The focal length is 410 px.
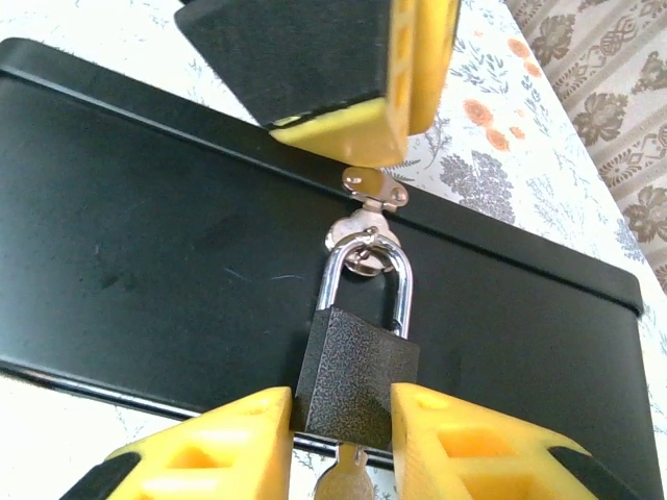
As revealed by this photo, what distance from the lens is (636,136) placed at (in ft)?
1.570

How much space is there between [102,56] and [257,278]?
32.8 cm

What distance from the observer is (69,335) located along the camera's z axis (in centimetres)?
9.4

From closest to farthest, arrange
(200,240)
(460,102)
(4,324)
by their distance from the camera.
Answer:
(4,324)
(200,240)
(460,102)

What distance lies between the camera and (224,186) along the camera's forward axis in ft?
0.396

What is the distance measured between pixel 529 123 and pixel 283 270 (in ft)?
1.587

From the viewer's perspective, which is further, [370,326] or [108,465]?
[370,326]

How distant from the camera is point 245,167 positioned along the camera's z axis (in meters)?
0.126

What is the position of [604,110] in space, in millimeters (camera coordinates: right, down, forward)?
(340, -176, 509)

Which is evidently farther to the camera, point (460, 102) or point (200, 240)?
point (460, 102)

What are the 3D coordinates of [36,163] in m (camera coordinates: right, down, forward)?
(-0.078, -0.023, 0.105)

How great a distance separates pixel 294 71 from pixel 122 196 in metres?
0.057

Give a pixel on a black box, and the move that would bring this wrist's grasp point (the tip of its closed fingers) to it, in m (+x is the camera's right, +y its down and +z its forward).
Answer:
(156, 259), offset (-0.048, -0.033, 0.013)

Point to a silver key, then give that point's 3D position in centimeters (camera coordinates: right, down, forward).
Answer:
(342, 480), at (0.1, 5.3, 9.3)

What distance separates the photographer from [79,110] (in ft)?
0.371

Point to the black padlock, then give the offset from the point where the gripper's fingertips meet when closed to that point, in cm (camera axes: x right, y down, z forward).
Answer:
[357,365], offset (0.4, -0.8, 0.5)

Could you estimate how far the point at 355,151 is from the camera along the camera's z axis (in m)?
0.117

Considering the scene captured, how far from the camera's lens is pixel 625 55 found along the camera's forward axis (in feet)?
1.584

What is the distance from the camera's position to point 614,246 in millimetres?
449

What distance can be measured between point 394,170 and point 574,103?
332 millimetres
